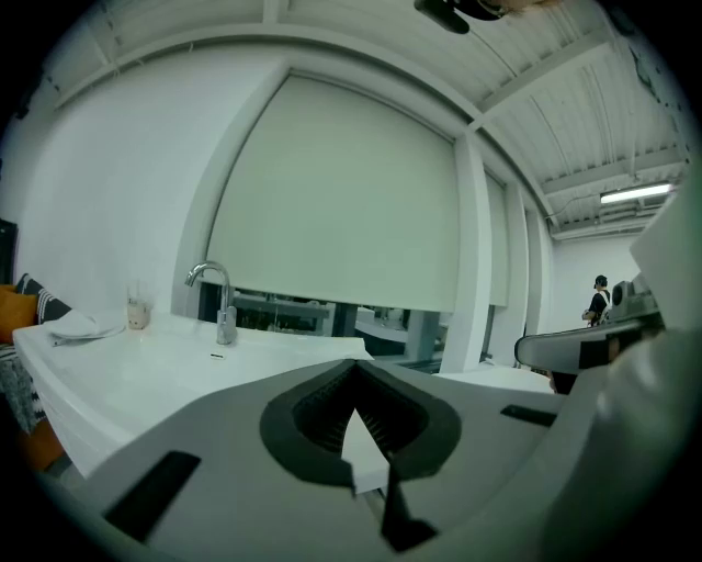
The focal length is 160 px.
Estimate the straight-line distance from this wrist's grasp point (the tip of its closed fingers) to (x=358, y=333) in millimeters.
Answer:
1485

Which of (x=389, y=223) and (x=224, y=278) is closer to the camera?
(x=224, y=278)

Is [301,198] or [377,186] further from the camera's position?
[377,186]

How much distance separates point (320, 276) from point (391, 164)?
2.758ft

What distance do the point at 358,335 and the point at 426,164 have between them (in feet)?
5.115

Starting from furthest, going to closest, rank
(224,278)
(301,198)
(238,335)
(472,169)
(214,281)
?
(472,169) → (301,198) → (214,281) → (238,335) → (224,278)

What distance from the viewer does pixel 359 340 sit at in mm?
649

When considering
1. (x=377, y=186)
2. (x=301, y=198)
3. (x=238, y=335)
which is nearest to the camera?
(x=238, y=335)

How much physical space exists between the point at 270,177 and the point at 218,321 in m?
0.694

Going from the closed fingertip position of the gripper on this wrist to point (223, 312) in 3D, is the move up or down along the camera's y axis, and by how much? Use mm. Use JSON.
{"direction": "down", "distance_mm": 44}

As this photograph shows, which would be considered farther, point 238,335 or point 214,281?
point 214,281

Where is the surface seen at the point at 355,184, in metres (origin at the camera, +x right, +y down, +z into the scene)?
(0.015, -0.530, 0.843)

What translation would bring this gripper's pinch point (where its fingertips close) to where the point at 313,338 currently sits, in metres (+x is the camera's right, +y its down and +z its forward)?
(-0.159, 0.166, 0.487)

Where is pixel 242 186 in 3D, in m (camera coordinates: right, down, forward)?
(-0.534, -0.459, 0.653)

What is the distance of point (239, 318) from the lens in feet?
3.760

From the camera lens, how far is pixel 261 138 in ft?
2.186

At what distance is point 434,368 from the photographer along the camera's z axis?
49.42 inches

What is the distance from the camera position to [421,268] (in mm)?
989

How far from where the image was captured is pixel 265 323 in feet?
3.992

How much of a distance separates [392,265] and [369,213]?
31.4 centimetres

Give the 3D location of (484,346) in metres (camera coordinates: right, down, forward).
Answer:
(1.582, 0.795, 1.621)

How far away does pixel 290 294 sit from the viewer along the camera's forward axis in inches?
28.95

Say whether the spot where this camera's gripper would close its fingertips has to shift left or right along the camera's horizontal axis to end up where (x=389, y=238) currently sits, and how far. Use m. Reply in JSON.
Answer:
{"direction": "right", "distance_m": 0.200}

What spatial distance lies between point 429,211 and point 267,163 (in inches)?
40.24

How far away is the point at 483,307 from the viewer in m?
1.008

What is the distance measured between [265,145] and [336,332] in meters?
1.154

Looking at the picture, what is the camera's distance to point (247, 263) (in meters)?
0.673
